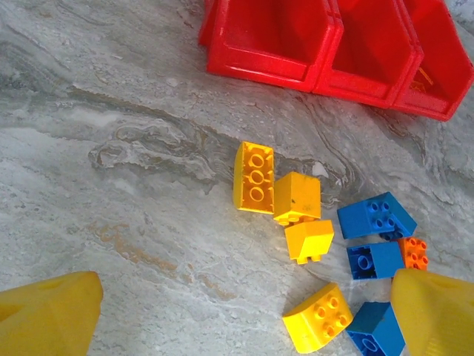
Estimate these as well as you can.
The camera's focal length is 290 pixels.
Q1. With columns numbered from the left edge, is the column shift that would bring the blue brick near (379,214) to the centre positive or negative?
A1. negative

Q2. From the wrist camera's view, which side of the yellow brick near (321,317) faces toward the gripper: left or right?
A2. left

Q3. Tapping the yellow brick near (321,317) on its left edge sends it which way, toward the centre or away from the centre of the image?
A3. away from the centre

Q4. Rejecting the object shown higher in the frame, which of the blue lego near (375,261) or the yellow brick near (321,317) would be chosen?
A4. the yellow brick

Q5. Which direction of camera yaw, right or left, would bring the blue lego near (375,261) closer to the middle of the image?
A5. right

